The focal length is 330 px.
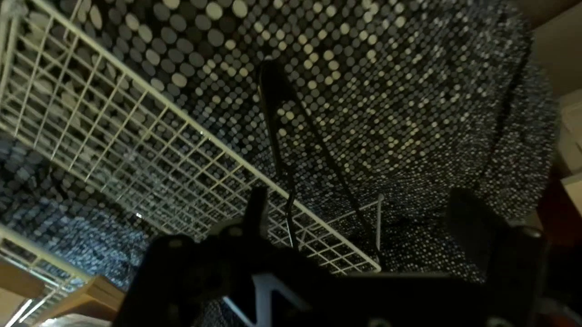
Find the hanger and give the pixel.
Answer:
[271, 91]

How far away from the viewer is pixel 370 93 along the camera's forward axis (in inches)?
19.81

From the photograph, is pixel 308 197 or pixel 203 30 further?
pixel 308 197

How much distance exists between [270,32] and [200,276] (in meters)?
0.406

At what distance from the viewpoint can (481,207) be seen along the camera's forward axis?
0.135 metres

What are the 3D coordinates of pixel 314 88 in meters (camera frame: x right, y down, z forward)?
(0.032, -0.113, 0.494)

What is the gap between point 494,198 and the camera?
0.592m

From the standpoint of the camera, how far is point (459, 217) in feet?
0.485

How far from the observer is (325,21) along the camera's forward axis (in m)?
0.442

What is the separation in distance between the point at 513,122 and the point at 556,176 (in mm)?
181

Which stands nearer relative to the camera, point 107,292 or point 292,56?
point 107,292

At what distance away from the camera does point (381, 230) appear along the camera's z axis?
27.48 inches

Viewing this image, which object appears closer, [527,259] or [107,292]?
[527,259]

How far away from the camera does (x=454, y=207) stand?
0.155 meters

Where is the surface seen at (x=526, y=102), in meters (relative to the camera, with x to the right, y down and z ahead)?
(0.394, -0.106, 0.564)

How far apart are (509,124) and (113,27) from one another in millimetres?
642

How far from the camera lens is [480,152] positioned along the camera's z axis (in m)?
0.564

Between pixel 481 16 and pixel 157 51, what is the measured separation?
1.569ft
